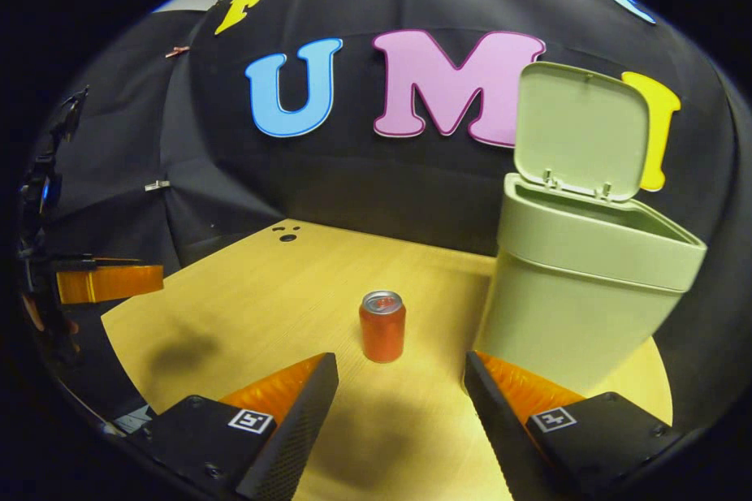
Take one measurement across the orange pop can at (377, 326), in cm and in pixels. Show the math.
Actual size ≈ 5.6 cm
Edges: (361, 326), (404, 326)
Apparent size = 404 − 361 = 43 px
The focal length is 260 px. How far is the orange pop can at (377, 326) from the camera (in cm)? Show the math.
Depth = focal length × actual size ÷ apparent size = 260 × 5.6 ÷ 43 = 33.9 cm
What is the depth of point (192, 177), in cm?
69.5
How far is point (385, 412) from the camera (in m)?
0.274
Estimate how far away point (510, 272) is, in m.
0.198
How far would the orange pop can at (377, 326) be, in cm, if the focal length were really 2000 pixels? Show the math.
Depth = focal length × actual size ÷ apparent size = 2000 × 5.6 ÷ 43 = 260.5 cm
